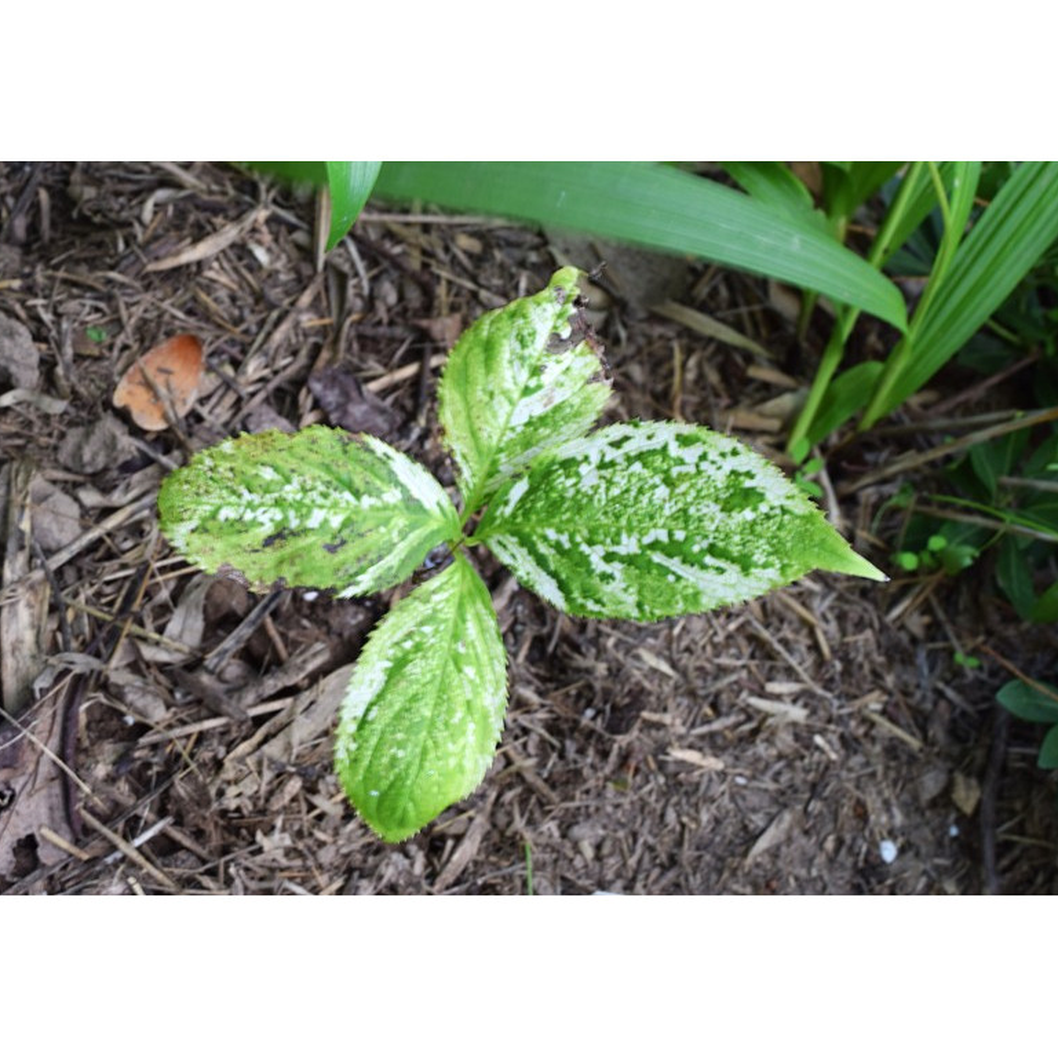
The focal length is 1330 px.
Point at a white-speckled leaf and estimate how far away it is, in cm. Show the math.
Position in the image: (660, 524)
Edge pixels: (482, 521), (882, 577)
Span in the image = sqrt((882 - 482)**2 + (577 - 521)**2) = 404 px
Physical span ~ 11.2 cm
Depth = focal length * physical span / span in the image = 1330 * 11.2 / 404 = 36.9 cm
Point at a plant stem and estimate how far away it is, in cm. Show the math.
Position in the image: (849, 320)
Edge pixels: (792, 456), (916, 163)
Span in the image = sqrt((916 - 792)**2 + (456 - 163)**2) = 318 px
Physical span ~ 11.6 cm
Depth = focal length * physical span / span in the image = 1330 * 11.6 / 318 = 48.5 cm
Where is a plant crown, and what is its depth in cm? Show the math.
Position in the image: (531, 522)
Edge pixels: (193, 562), (780, 471)
Span in the image = sqrt((780 - 193)**2 + (562 - 471)**2) = 594 px
Physical span ~ 16.6 cm
Depth = focal length * physical span / span in the image = 1330 * 16.6 / 594 = 37.2 cm
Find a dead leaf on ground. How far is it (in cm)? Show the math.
Position in the image: (26, 799)
Edge pixels: (2, 875), (59, 693)
Span in the image = sqrt((59 - 2)**2 + (875 - 693)**2) = 191 px
Physical span ~ 6.1 cm
Depth = focal length * physical span / span in the image = 1330 * 6.1 / 191 = 42.5 cm
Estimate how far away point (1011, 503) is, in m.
0.509
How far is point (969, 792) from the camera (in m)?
0.499
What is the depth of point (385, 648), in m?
0.372
